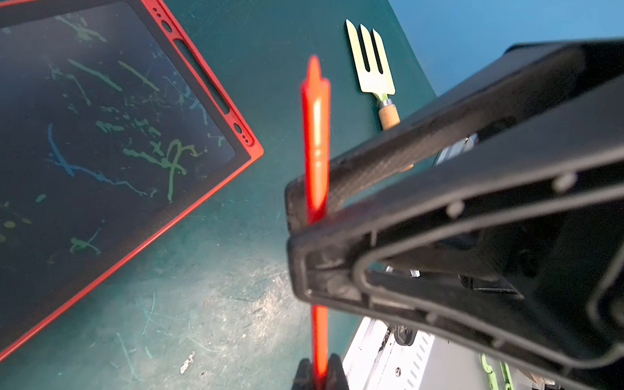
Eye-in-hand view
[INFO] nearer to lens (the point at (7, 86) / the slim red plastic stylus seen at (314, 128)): slim red plastic stylus seen at (314, 128)
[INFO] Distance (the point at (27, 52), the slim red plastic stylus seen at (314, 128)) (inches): 8
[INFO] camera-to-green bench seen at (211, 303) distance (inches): 7
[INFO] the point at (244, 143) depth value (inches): 9
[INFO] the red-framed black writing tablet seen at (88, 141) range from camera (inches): 7
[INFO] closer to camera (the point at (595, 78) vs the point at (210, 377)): point at (595, 78)
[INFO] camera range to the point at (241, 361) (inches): 8
